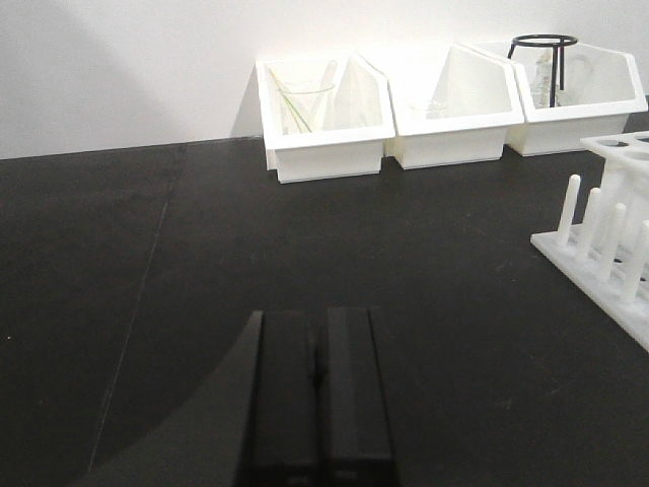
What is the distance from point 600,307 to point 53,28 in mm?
742

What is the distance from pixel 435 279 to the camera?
41.9cm

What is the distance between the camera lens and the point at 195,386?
33.3 centimetres

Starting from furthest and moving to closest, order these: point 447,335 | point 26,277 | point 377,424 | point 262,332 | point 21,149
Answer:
point 21,149, point 26,277, point 447,335, point 262,332, point 377,424

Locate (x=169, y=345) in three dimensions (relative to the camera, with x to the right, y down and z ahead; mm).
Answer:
(-105, 94, 370)

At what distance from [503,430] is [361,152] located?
14.94 inches

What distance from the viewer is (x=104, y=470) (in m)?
0.063

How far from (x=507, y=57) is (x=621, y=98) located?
0.156m

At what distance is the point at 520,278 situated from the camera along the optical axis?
41.2 cm

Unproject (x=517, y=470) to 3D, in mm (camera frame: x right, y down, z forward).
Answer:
(110, 134, 264)

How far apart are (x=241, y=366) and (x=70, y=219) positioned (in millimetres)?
540

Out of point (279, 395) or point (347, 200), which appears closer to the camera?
point (279, 395)

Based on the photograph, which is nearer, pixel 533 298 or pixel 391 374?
pixel 391 374

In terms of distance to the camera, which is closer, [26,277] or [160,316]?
[160,316]

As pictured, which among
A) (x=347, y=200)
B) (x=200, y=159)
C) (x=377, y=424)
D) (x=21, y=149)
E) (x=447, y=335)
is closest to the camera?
(x=377, y=424)

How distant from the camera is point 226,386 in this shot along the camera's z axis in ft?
0.280

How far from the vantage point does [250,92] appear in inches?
30.22

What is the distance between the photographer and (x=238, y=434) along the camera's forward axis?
0.070 m

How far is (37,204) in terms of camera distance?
0.606m

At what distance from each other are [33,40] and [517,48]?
0.682 meters

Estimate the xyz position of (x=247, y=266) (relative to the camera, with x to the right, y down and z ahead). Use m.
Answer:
(-0.059, 0.044, 0.459)

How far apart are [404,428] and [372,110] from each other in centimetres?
58.9

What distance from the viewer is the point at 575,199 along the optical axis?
41.7 cm
